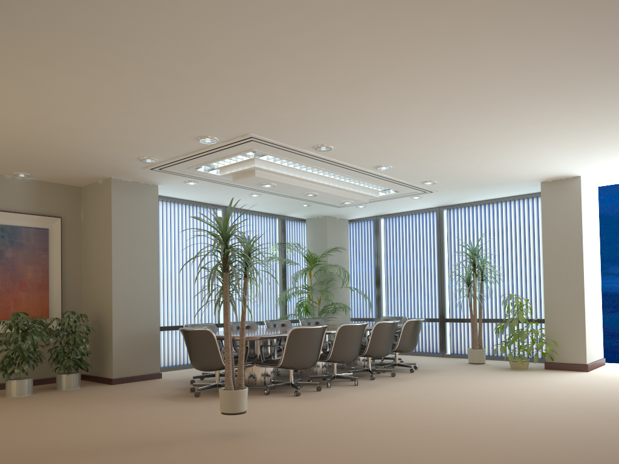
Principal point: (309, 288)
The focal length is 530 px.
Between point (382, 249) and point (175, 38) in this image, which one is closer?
point (175, 38)

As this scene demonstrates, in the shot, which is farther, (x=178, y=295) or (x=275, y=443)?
(x=178, y=295)

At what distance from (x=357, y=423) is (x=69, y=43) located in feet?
12.8

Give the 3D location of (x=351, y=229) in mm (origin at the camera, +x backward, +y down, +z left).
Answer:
(-12371, -1365, -975)

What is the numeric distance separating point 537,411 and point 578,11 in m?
3.62

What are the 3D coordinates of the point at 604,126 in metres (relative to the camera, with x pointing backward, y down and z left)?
(-5.93, -1.80, -3.28)

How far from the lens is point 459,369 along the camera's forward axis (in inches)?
346

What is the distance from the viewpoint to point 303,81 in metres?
4.58

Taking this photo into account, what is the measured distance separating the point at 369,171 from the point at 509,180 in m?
2.51

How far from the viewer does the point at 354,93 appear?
488 cm

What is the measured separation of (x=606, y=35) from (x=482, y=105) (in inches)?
56.2

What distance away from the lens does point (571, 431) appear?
454 cm

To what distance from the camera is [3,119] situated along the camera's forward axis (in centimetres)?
536

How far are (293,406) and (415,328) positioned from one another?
3.30 m

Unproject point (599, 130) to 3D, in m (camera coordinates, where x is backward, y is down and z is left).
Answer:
(-6.05, -1.80, -3.30)

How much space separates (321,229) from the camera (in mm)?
11705

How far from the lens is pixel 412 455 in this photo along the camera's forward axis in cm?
391

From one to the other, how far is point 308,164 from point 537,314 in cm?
523

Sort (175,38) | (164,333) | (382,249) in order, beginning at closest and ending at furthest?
(175,38), (164,333), (382,249)

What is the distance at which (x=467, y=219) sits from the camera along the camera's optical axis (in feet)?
34.5

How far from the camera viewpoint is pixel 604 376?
769cm

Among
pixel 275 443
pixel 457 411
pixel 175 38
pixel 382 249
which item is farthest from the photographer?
pixel 382 249

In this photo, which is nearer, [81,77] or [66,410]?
[81,77]
